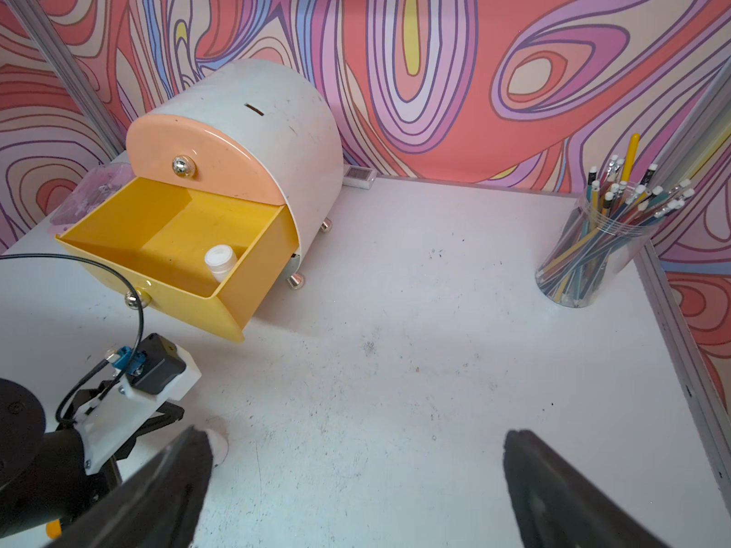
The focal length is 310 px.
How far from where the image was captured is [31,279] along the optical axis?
21.10 inches

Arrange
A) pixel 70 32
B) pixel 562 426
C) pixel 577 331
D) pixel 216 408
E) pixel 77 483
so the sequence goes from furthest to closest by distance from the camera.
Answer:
1. pixel 70 32
2. pixel 577 331
3. pixel 216 408
4. pixel 562 426
5. pixel 77 483

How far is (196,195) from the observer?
0.475 m

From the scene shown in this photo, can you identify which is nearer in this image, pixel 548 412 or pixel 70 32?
pixel 548 412

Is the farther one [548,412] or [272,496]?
[548,412]

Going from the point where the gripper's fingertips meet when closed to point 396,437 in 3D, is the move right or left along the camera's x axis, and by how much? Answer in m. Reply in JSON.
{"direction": "right", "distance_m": 0.036}

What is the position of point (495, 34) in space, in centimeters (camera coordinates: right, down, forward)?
(20.6, -35.3, 48.6)

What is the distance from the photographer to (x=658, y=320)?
44.7 centimetres

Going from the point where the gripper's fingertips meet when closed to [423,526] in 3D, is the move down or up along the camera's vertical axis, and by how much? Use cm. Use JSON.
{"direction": "down", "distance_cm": 18.9}

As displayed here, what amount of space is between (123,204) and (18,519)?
0.318 metres

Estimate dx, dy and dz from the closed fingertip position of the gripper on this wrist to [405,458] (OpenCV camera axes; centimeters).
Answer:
(4.6, 14.5, 25.4)

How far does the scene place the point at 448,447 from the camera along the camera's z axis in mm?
354

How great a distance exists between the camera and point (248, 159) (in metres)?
0.326

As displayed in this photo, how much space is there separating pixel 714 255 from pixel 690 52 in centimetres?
27.8

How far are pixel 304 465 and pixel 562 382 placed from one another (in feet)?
1.087

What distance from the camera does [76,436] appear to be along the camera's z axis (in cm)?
24.1

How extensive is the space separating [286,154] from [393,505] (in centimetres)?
37.9

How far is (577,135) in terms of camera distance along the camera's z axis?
1.835 ft

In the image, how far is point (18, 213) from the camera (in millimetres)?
636

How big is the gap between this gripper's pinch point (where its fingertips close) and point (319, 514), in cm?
29.6

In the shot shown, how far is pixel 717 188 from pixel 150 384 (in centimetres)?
74.8

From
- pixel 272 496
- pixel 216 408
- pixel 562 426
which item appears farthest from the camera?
pixel 216 408

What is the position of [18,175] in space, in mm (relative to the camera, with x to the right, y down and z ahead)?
(-719, -191, 627)

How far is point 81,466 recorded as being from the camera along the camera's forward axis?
0.236 m

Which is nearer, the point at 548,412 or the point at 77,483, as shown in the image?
the point at 77,483

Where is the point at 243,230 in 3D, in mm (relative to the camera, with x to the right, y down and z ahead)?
(-178, -58, 444)

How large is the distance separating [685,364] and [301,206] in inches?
21.16
